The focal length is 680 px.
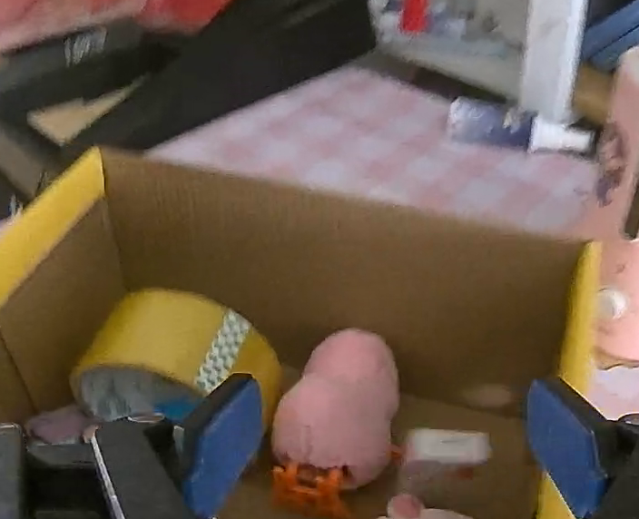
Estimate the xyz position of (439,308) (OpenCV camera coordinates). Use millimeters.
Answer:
(51, 21, 288)

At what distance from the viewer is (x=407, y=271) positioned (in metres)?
0.283

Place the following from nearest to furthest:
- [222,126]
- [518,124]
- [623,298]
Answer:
1. [623,298]
2. [518,124]
3. [222,126]

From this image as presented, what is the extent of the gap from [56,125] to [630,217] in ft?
1.562

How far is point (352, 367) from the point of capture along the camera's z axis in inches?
11.50

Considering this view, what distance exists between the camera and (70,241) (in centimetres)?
30.1

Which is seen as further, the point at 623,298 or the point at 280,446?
the point at 623,298

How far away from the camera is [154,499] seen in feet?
0.245

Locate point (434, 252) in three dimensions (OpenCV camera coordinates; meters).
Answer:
(0.047, -0.003, 0.275)

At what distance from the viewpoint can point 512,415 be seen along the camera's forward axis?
31.3cm

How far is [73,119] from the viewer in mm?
568

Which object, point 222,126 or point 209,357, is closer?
point 209,357

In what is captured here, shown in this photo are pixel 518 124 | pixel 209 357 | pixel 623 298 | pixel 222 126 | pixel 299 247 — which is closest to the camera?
pixel 209 357

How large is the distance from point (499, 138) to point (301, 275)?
11.18 inches

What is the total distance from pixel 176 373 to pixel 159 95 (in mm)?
369

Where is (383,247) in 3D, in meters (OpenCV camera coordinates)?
(0.027, -0.005, 0.282)

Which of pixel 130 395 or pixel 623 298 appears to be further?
pixel 623 298

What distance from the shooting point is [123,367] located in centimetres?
26.9

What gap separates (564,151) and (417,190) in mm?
132

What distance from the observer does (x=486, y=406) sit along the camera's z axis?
316mm

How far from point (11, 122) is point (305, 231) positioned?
424 millimetres

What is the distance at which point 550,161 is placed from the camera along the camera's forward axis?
51.1 cm

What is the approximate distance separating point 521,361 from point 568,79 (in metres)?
0.317
